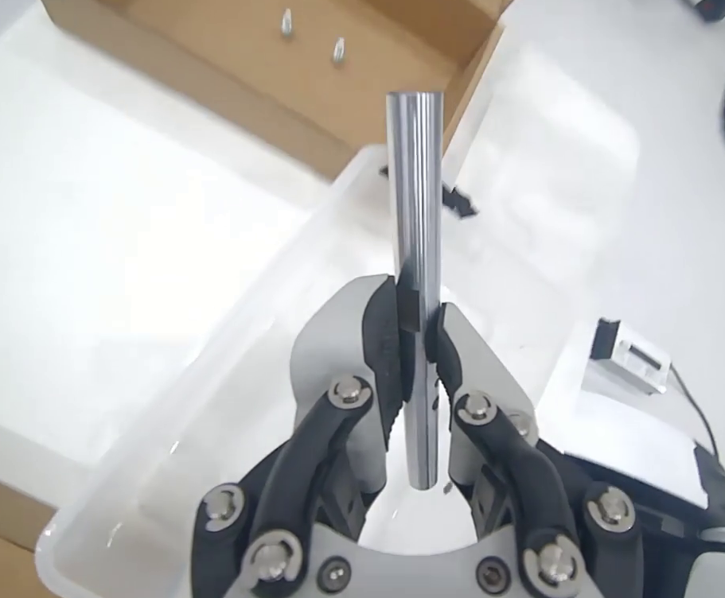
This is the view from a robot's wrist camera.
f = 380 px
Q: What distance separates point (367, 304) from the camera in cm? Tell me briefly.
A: Approximately 11.7 centimeters.
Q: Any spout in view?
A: No.
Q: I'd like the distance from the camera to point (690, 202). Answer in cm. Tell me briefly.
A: Approximately 138.1 centimeters.
